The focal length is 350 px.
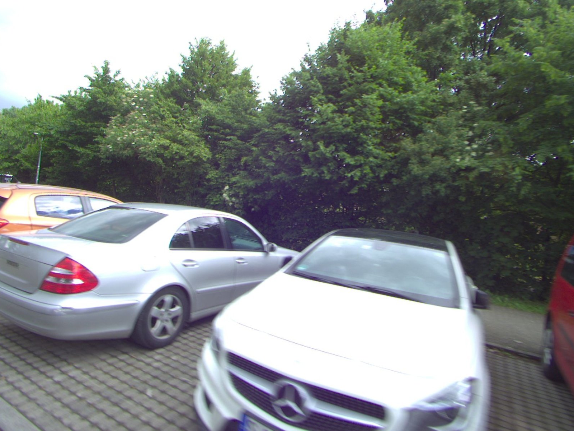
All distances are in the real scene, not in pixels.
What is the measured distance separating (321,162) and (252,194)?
9.53ft

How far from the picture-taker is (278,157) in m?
11.2

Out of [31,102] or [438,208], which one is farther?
[31,102]

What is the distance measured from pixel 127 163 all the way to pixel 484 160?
47.4ft

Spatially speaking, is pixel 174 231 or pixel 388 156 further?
pixel 388 156

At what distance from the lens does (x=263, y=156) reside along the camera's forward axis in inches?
474

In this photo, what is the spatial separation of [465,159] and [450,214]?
1.56 m

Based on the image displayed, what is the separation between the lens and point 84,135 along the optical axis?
16892 mm

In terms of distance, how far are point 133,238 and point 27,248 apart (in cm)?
86

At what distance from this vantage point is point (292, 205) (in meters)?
12.5

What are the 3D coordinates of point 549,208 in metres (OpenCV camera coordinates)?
(6.60, -0.17, 9.21)

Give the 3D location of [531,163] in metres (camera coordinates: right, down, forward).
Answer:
(5.63, -1.14, 8.46)

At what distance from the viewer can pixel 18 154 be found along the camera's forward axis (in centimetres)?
2095

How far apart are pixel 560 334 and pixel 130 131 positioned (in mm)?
14499

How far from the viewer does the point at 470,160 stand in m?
9.34

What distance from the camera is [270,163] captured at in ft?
36.8

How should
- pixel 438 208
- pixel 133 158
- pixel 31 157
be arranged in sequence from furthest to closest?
pixel 31 157 → pixel 133 158 → pixel 438 208

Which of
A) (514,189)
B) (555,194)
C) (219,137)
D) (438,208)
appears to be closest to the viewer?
(514,189)

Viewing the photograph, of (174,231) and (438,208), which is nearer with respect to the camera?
(174,231)

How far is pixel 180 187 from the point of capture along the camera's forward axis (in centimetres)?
1442

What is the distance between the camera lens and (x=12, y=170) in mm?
20011

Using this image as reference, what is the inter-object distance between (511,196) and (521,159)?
0.84m

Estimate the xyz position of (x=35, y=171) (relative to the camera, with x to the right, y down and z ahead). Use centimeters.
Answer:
(-1454, -246, 1996)
